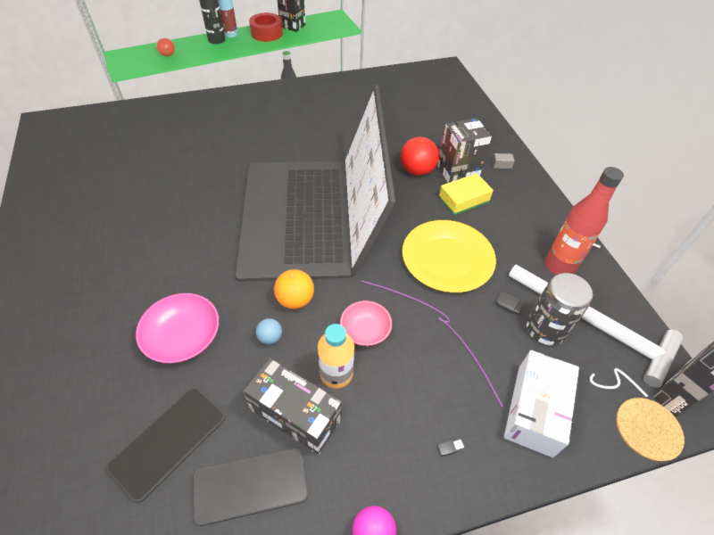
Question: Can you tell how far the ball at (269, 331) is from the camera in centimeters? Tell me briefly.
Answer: 78.2 centimeters, roughly.

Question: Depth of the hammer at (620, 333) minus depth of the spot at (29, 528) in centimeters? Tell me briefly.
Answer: About 18.1 centimeters further away.

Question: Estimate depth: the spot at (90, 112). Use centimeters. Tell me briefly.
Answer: The spot at (90, 112) sits about 119.3 centimeters away.

